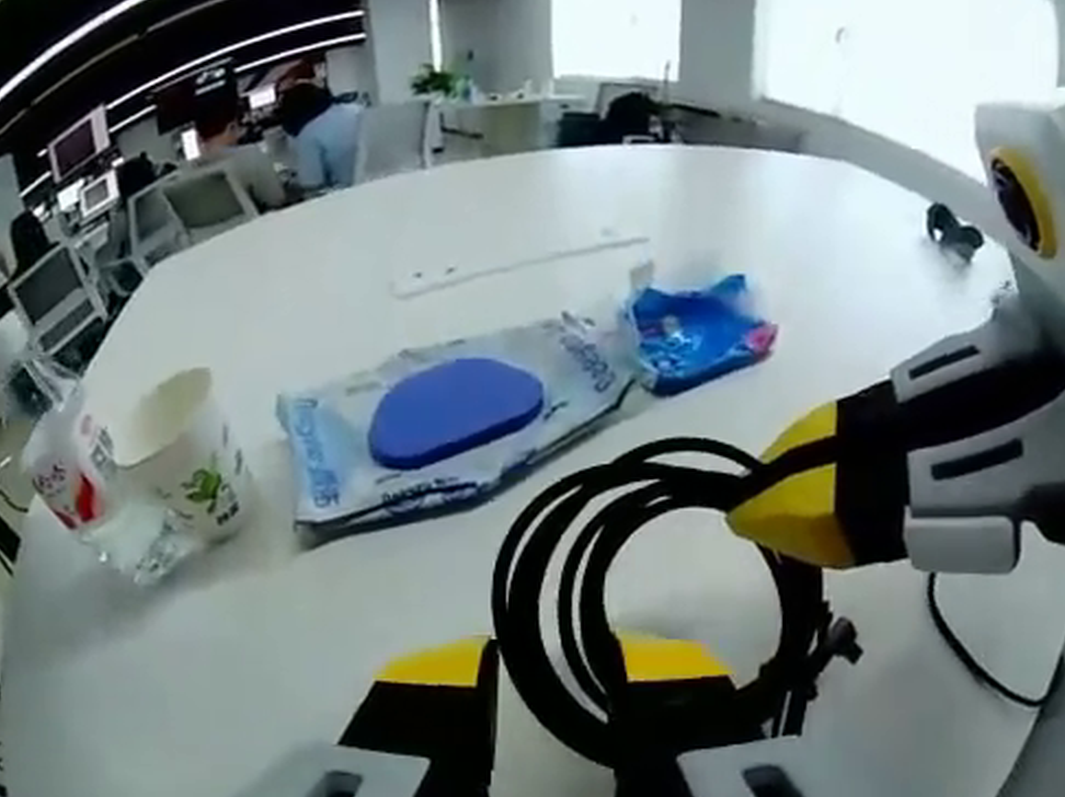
Suppose a lens blur is added that grows stronger with distance from the camera. Which of the smaller blue packet at (697, 336) or the paper cup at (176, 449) would be less blurred? Format: JSON
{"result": "the paper cup"}
To centre the paper cup in a zoomed-in view, which direction should the image itself be dragged, left or right? Format: JSON
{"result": "right"}
Would the blue disc take up less of the picture if it were relocated to the paper cup's position? Format: JSON
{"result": "no"}
Say someone nudges the smaller blue packet at (697, 336) straight toward the middle of the picture. Would it slide right or left? Format: JSON
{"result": "left"}
If the robot turns its camera a little to the left, does the paper cup move toward the middle of the view? Format: JSON
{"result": "yes"}
